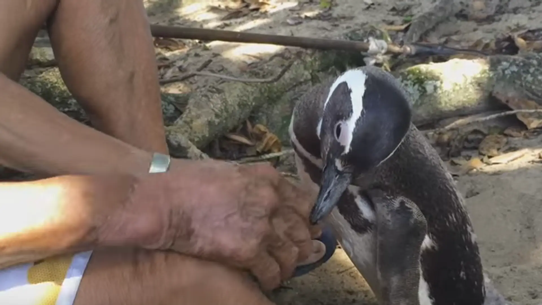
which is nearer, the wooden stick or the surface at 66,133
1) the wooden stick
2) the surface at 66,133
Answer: 2) the surface at 66,133
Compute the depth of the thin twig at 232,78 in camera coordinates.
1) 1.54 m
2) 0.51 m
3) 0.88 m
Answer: 1) 1.54 m
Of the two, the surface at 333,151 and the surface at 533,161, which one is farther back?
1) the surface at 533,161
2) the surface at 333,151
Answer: 1) the surface at 533,161
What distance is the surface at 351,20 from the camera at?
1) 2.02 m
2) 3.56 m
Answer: 1) 2.02 m
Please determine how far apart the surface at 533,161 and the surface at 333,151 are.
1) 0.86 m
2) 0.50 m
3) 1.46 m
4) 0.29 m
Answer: 2) 0.50 m
